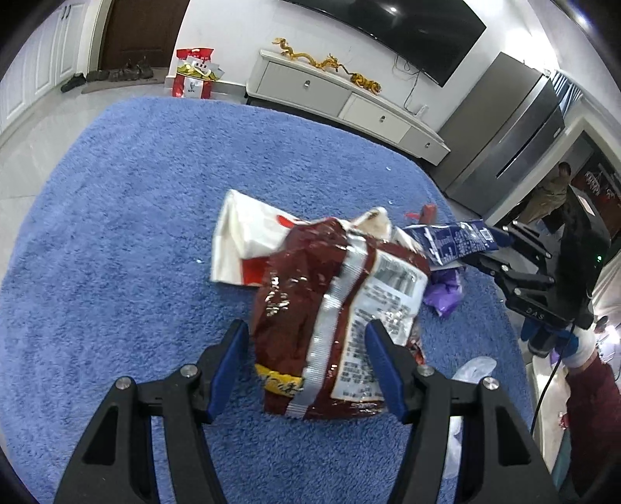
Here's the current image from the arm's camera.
What's the distance from my viewpoint to the spot at pixel (221, 223)? Answer in m.
=> About 0.139 meters from the camera.
In the actual world, the spot at pixel (267, 450) is how far from the spot at pixel (253, 218)? Answer in m.
=> Somewhere around 0.134 meters.
Is the gap between the camera and the spot at pixel (467, 88) smaller than 4 meters?
=> yes
how far away is the spot at pixel (267, 450) from the camera in this shot
Answer in m.
=> Looks like 0.097 meters.
Am I right that the spot at pixel (253, 218) is closer to the camera than the spot at pixel (313, 398), or not?
=> no
Where along the depth axis is the spot at pixel (285, 245), counting from the camera? Answer in m.
=> Maybe 0.119 meters.
